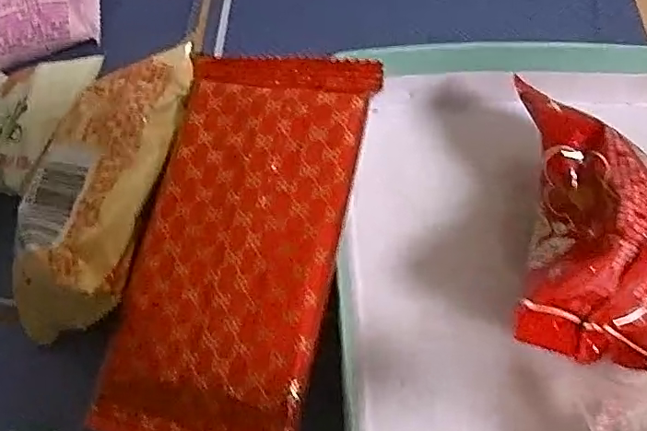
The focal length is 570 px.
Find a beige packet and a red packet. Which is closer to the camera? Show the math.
Beige packet: at (102, 161), depth ≈ 16.6 cm
Red packet: at (210, 356), depth ≈ 14.6 cm
Comparison: 14.6 < 16.6
Closer to the camera: red packet
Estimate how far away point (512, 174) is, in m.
0.18
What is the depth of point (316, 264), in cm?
14.6
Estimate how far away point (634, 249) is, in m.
0.13
